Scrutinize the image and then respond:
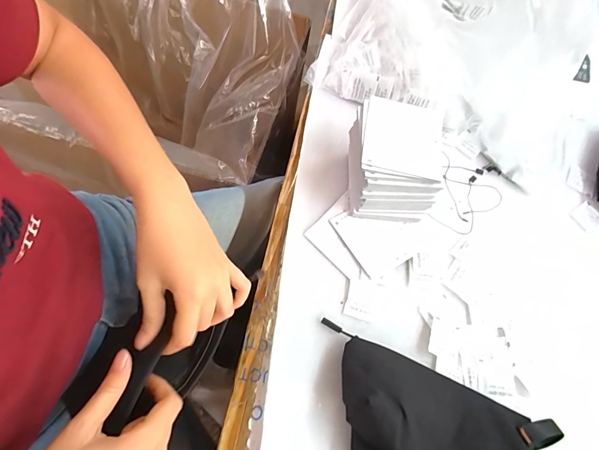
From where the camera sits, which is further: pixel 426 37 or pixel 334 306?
pixel 426 37

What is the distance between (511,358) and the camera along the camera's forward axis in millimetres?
387

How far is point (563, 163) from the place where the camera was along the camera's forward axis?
0.52 meters

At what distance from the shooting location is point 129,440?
0.788 feet

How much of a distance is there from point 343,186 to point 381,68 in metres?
0.19

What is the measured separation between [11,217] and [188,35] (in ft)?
2.36

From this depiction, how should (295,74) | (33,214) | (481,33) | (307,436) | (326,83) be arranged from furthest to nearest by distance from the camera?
1. (295,74)
2. (326,83)
3. (481,33)
4. (307,436)
5. (33,214)

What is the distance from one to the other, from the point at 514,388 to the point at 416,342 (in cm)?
11.4

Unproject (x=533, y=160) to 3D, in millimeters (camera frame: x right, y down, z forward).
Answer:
(339, -93, 495)

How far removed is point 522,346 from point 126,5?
1.06m

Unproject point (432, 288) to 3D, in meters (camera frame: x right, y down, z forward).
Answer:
(0.159, 0.076, 0.409)

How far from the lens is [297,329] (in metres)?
0.37

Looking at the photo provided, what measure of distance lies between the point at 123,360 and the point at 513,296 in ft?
1.42

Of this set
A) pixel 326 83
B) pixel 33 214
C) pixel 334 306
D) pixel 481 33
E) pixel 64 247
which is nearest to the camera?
pixel 33 214

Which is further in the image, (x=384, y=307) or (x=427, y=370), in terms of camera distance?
(x=384, y=307)

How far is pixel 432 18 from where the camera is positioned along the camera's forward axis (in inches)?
17.93

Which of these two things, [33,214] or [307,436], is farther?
[307,436]

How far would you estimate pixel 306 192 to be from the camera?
1.454 ft

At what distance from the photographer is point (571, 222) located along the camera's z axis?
489 millimetres

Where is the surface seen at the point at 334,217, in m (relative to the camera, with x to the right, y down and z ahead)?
(0.043, -0.009, 0.426)

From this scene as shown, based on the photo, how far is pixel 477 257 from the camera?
1.442 feet

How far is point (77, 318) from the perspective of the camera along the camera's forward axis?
0.949 ft

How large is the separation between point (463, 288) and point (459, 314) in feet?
0.11
